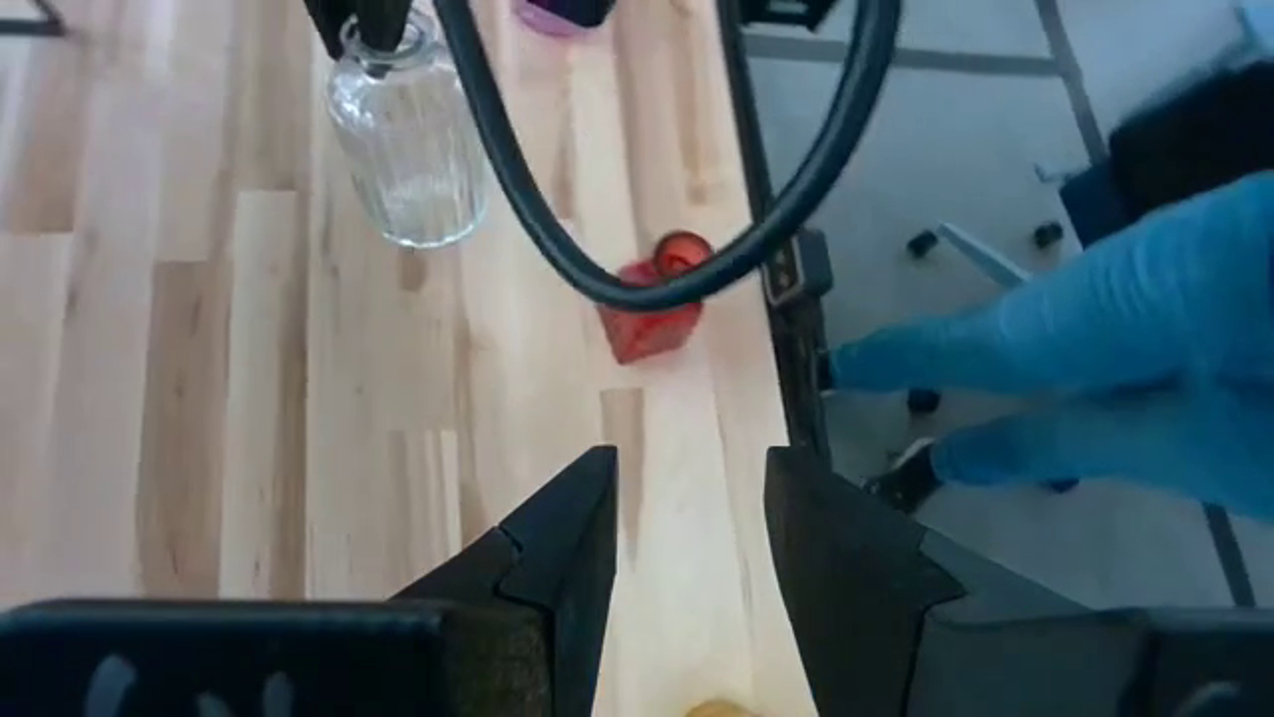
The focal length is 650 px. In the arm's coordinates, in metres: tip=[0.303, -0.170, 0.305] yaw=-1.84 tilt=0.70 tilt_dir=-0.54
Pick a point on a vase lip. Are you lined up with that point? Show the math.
Vase lip: at (409, 56)
Going straight down, the gripper lands at: (548, 552)
Gap right in the image: about -0.077 m
Gap up in the image: about 0.170 m
Image right, in the arm's axes = (cos(yaw), sin(yaw)) = (cos(-1.84), sin(-1.84)) = (-0.266, -0.964)
Image up, in the arm's axes = (-sin(yaw), cos(yaw)) = (0.964, -0.266)
Move = gap right * image right + gap up * image up = -0.077 * (-0.266, -0.964) + 0.170 * (0.964, -0.266) = (0.184, 0.029) m
Goal = tip + move = (0.303, -0.170) + (0.184, 0.029) = (0.487, -0.141) m
Distance to move = sqrt(0.184^2 + 0.029^2) = 0.186 m
Lined up (within 0.02 m)? 0.186 >= 0.02, so no
